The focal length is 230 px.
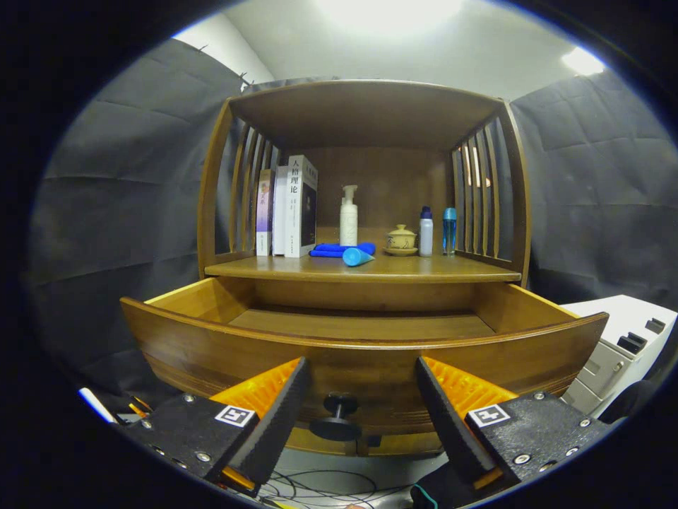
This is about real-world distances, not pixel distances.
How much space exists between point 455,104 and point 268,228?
20.67 inches

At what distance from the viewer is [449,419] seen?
6.3cm

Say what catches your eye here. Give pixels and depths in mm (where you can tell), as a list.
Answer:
- pulled-out drawer (363, 350): 137 mm
- tabletop (470, 269)

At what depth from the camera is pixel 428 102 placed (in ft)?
1.114

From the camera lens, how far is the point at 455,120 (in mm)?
393

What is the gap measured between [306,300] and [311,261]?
10.0cm

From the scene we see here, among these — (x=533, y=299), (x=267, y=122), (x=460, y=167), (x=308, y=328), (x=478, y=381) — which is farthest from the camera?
(x=460, y=167)

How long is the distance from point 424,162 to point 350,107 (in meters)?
0.334

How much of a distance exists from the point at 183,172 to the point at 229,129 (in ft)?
2.333

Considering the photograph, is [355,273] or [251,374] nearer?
[251,374]

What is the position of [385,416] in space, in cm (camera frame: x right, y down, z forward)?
(3.3, 14.8, 13.9)

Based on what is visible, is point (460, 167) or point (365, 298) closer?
point (365, 298)

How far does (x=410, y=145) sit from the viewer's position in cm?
58.9

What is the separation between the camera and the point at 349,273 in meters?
0.333

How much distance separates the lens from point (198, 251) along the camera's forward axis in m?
0.350

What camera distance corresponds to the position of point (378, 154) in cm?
63.6

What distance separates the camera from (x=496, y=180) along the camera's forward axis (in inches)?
14.31

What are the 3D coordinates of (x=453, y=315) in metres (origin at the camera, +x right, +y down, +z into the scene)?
(0.230, 0.141, 0.411)
